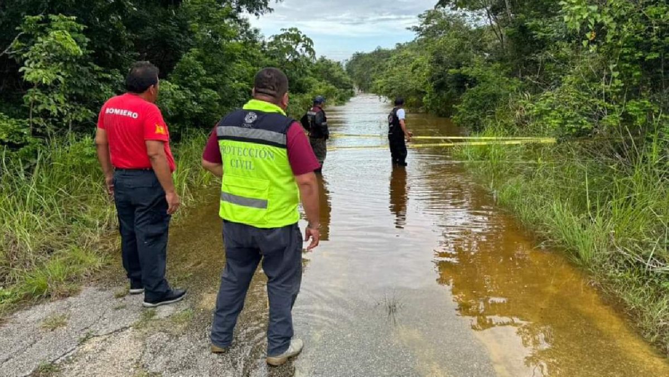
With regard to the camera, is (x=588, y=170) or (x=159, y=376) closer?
(x=159, y=376)

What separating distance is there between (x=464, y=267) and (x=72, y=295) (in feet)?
11.5

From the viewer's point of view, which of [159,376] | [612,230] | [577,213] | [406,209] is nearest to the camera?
[159,376]

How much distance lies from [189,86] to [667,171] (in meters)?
8.22

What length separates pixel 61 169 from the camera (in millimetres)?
5574

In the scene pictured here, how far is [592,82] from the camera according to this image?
604 centimetres

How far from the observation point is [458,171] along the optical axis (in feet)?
31.5

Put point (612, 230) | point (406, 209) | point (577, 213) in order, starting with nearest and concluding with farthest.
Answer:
point (612, 230), point (577, 213), point (406, 209)

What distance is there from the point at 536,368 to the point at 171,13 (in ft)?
30.8

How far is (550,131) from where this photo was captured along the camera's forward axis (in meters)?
7.86

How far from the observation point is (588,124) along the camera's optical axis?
18.0 feet

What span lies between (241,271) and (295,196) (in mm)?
589

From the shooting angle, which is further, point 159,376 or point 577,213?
point 577,213

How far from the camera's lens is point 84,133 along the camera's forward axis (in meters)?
6.99

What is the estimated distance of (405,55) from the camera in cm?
4919

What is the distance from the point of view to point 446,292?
159 inches

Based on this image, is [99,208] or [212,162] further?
[99,208]

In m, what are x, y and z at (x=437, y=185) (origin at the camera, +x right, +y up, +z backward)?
(1.84, 0.06, -8.44)

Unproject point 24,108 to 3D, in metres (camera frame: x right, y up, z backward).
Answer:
(-4.14, 1.07, -6.29)

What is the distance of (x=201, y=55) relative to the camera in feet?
33.8

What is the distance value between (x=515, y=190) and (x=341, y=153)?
6.42m

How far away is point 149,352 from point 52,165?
3.64 metres

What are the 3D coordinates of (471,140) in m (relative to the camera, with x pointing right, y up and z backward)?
(3.49, 1.22, -12.02)
